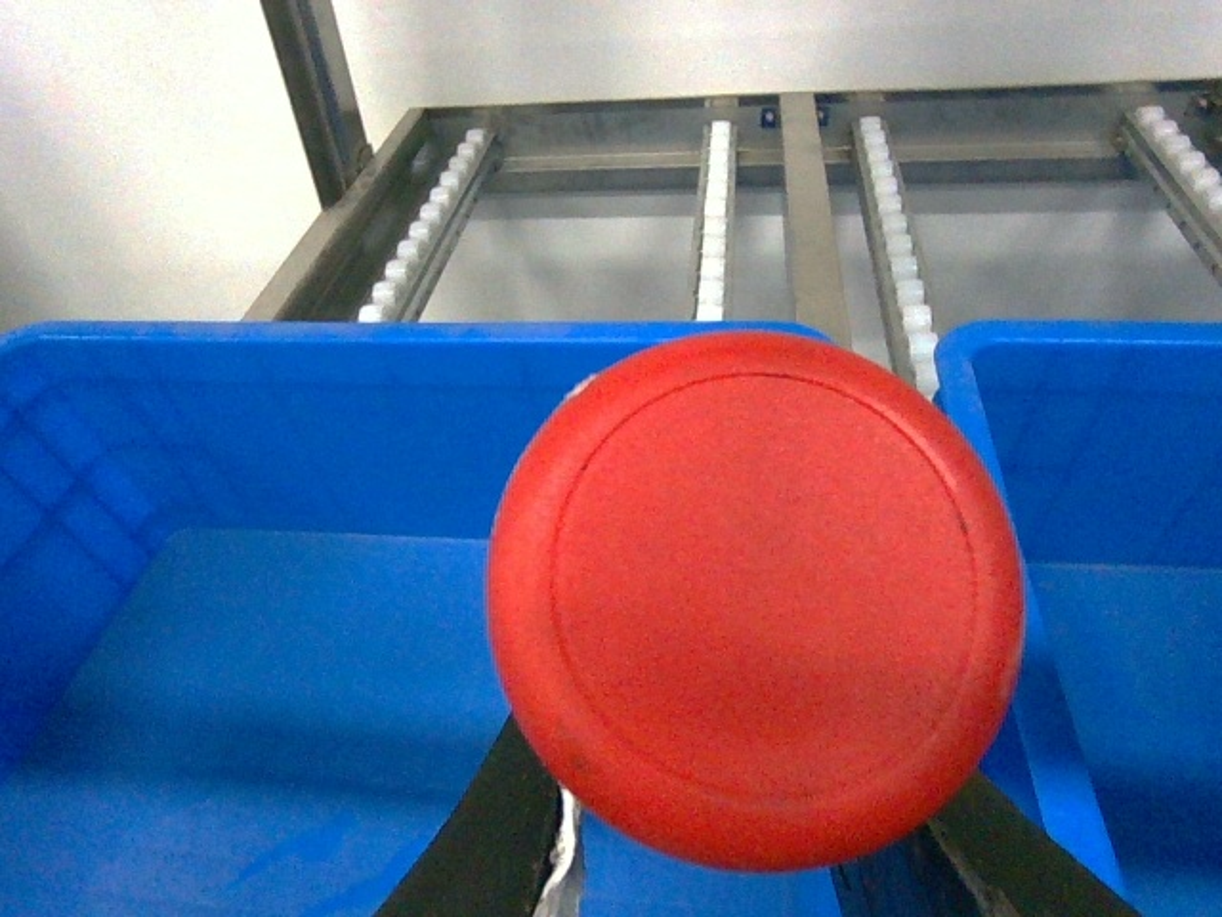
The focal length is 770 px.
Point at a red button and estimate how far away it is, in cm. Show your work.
Location: (755, 597)
Edges: (756, 331), (756, 870)
Apparent span = 870 - 331 = 539 px
Physical span: about 4.4 cm
Depth = focal length * physical span / apparent span = 770 * 4.4 / 539 = 6.3 cm
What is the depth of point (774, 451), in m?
0.06
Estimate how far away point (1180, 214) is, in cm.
74.4
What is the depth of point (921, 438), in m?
0.06
